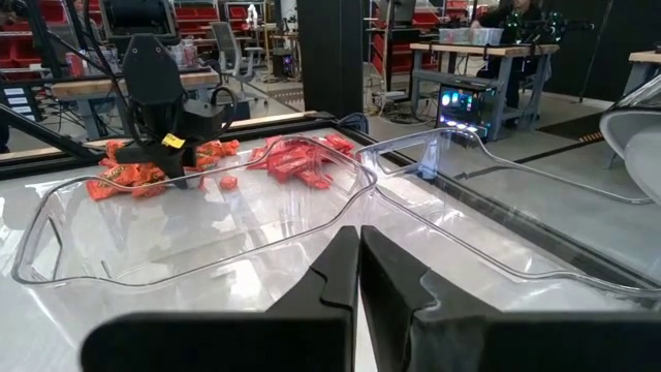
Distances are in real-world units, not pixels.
[INFO] the point at (41, 194)–the point at (169, 207) distance: 23cm
[INFO] the point at (397, 191) depth estimate: 50cm
[INFO] the point at (386, 323) range from camera: 8cm
[INFO] extra camera distance the point at (41, 194) compared to the point at (179, 233): 11cm
[INFO] farther item, the point at (82, 328) vs the point at (169, 207): the point at (169, 207)
